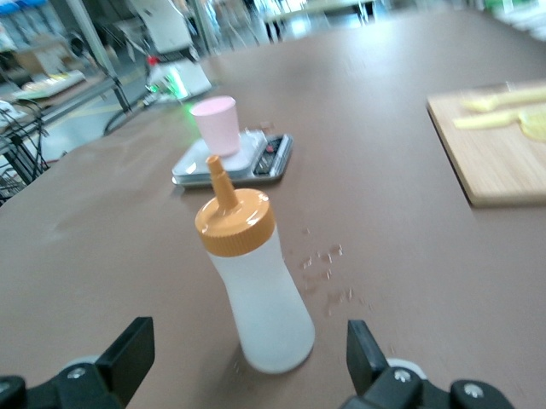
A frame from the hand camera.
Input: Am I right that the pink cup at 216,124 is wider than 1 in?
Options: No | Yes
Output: Yes
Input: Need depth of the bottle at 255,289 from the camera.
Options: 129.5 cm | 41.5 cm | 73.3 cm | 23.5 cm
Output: 23.5 cm
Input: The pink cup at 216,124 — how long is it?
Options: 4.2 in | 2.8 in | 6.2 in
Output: 4.2 in
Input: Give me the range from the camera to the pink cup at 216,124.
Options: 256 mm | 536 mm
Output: 536 mm
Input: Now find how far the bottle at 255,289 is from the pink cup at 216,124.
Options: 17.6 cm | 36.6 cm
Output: 36.6 cm
